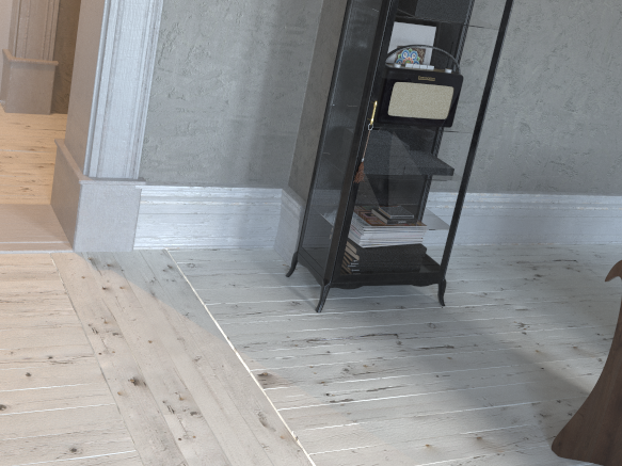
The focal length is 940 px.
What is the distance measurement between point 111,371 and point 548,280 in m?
2.26

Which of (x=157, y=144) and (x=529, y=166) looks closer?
(x=157, y=144)

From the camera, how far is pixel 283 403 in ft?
10.1

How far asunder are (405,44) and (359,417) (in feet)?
4.36

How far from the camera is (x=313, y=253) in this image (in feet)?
12.5

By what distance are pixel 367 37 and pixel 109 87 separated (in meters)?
1.01

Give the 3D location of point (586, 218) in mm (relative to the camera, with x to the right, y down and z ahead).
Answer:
(1483, -79, 5019)

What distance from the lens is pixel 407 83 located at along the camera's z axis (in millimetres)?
3467

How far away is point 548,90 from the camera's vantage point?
457 cm

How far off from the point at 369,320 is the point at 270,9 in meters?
1.31

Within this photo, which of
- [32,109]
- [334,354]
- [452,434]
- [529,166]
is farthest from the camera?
[32,109]

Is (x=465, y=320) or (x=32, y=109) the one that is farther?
(x=32, y=109)

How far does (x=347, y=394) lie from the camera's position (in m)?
3.20

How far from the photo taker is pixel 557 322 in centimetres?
405

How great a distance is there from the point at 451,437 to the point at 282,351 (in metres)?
0.69

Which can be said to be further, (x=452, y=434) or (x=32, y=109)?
(x=32, y=109)

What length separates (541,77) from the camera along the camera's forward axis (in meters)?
4.52

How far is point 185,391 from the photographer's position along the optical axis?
3048 millimetres

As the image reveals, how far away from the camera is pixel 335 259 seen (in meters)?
3.66

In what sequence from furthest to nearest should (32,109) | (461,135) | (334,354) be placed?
(32,109), (461,135), (334,354)

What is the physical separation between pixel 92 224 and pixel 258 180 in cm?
73

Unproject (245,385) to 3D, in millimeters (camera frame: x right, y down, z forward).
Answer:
(-210, 495, 3149)

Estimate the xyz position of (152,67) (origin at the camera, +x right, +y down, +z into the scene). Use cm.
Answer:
(-61, -64, 367)
